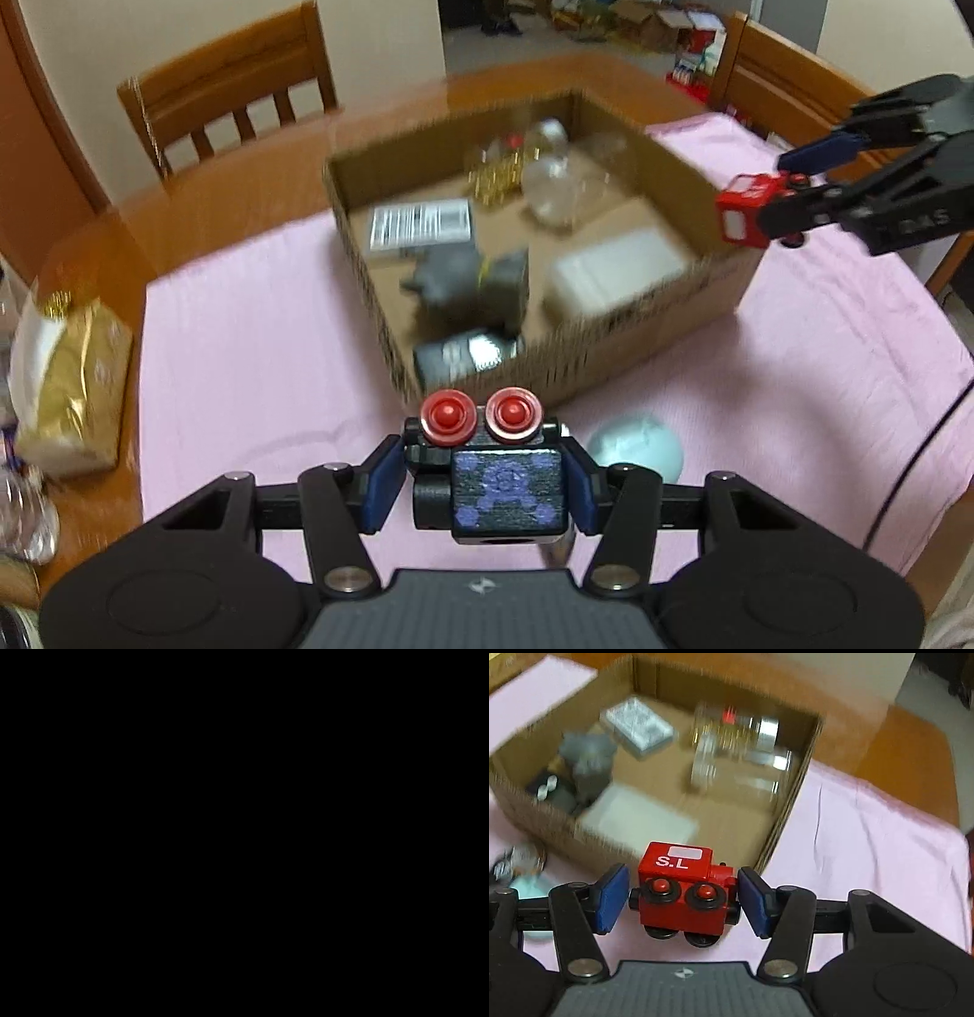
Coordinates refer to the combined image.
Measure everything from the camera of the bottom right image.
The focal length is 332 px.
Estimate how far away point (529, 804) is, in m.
0.242
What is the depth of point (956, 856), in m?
0.302
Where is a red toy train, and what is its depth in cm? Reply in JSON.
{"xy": [684, 891], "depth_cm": 12.3}
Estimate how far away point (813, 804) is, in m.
0.352
